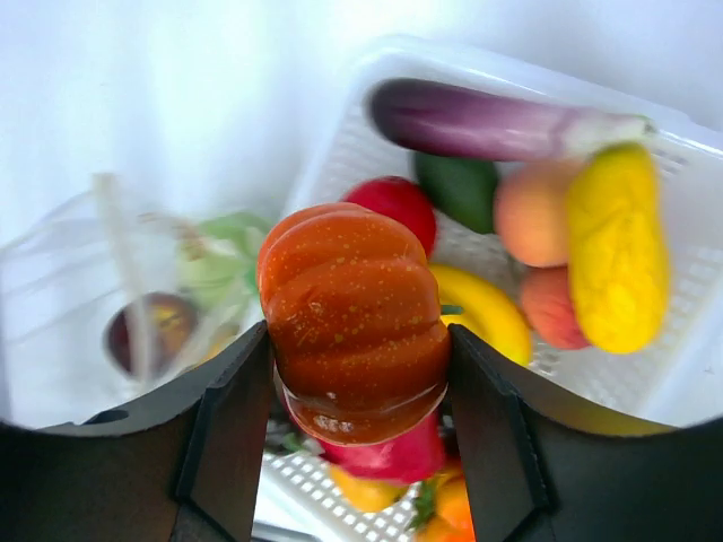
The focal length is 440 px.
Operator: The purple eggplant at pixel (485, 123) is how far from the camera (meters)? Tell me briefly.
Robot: Relative to the camera, the purple eggplant at pixel (485, 123) sits at a depth of 0.249m.
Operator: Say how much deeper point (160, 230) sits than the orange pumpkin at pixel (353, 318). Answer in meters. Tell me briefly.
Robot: The extra depth of point (160, 230) over the orange pumpkin at pixel (353, 318) is 0.388m.
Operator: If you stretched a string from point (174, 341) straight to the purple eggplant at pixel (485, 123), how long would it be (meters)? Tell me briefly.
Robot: The estimated distance from the purple eggplant at pixel (485, 123) to point (174, 341) is 0.269m.
